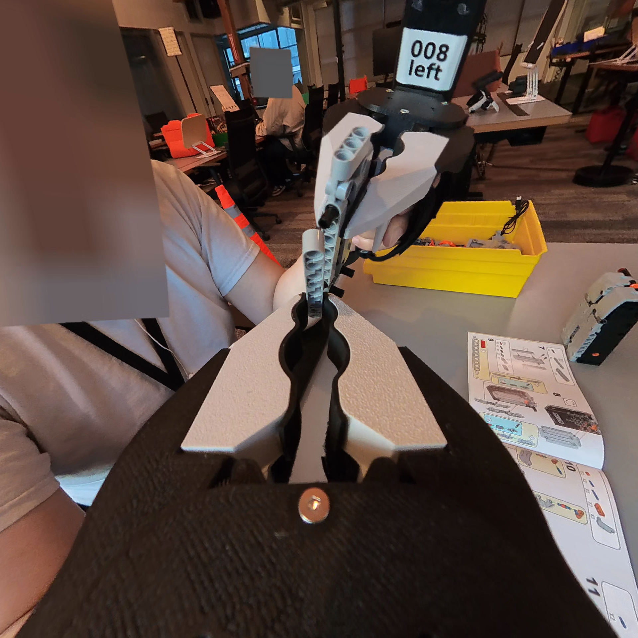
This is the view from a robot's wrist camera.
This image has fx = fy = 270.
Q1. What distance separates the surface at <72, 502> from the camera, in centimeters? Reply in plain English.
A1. The camera sees the surface at <72, 502> at a depth of 24.9 centimeters.

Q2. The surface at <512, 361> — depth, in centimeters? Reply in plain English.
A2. The surface at <512, 361> sits 38.9 centimeters from the camera.

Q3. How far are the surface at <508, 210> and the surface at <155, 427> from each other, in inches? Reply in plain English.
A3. Straight-line distance, the surface at <508, 210> to the surface at <155, 427>: 28.0 inches.

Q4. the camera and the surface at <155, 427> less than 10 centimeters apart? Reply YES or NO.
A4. YES

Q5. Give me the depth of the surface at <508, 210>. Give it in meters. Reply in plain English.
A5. The camera is separated from the surface at <508, 210> by 0.564 meters.

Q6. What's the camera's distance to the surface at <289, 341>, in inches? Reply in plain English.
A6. The surface at <289, 341> lies at roughly 4.0 inches from the camera.

